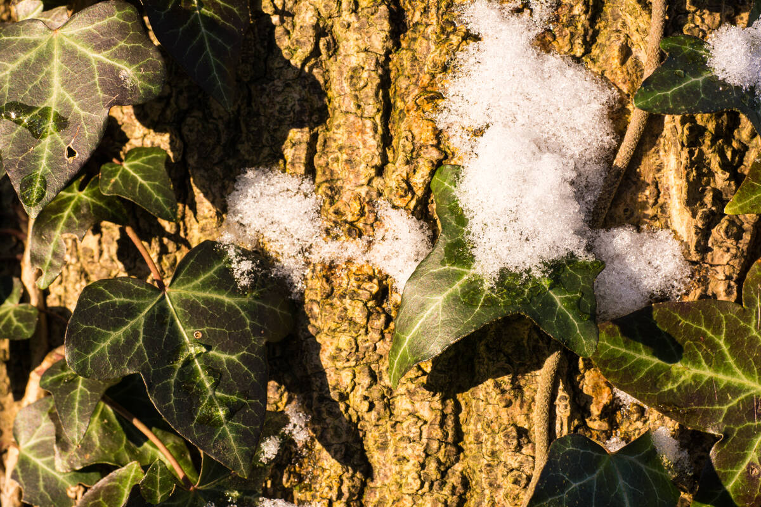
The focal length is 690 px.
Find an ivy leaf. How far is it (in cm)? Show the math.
Location: (186, 348)
Edges: (88, 286), (264, 398)
Size in pixels = √((264 - 88)² + (398 - 286)²) = 209 px
True size ≈ 5.0 cm
Depth = focal length × true size / size in pixels = 690 × 5.0 / 209 = 16.5 cm
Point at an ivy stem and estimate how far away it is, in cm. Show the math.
Location: (152, 439)
Edges: (104, 395), (195, 488)
Size in pixels = √((195 - 104)² + (488 - 395)²) = 130 px
True size ≈ 3.5 cm
Depth = focal length × true size / size in pixels = 690 × 3.5 / 130 = 18.6 cm
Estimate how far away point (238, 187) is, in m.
0.18
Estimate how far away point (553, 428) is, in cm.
16.8
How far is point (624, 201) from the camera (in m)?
0.17
